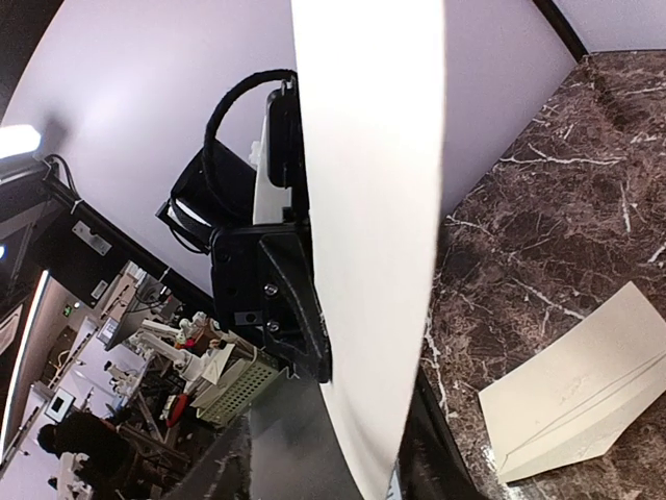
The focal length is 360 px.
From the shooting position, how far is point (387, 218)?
6.3 centimetres

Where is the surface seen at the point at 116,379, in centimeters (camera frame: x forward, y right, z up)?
(318.0, -219.6, -136.5)

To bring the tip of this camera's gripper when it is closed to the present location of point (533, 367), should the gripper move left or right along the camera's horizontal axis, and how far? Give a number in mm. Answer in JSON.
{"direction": "right", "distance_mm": 231}

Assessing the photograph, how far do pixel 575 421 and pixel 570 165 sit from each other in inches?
15.41

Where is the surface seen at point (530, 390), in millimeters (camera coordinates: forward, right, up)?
(318, 221, -149)

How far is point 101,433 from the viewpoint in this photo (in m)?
2.020

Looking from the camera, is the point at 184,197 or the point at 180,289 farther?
the point at 180,289

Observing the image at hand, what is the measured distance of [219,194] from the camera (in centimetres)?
24.3

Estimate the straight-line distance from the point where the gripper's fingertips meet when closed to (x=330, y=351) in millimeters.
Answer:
38

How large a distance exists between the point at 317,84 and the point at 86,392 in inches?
152.15

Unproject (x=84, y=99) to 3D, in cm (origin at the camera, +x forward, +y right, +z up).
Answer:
(57.4, -48.9, 31.0)

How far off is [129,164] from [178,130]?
5.01 inches

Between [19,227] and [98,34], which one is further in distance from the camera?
[19,227]

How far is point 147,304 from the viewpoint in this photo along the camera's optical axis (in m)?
0.922

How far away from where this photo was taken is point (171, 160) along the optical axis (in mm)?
645

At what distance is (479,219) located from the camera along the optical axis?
0.586m

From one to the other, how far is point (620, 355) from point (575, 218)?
0.215 meters

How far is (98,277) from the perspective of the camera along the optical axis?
765mm

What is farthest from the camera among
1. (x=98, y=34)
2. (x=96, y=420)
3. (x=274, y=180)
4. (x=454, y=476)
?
(x=96, y=420)

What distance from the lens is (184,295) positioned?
0.738 m

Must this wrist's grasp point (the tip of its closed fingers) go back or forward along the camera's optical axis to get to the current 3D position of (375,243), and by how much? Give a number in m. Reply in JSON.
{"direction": "back", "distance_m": 0.022}

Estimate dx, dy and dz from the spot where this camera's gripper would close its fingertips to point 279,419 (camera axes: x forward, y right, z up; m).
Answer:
(0.602, -0.093, -0.305)

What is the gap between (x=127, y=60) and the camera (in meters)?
0.558

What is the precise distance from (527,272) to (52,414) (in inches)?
142.94

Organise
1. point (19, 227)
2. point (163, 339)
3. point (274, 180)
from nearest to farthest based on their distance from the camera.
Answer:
point (274, 180), point (163, 339), point (19, 227)

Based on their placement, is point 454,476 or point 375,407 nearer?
point 454,476

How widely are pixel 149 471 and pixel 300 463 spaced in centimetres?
246.9
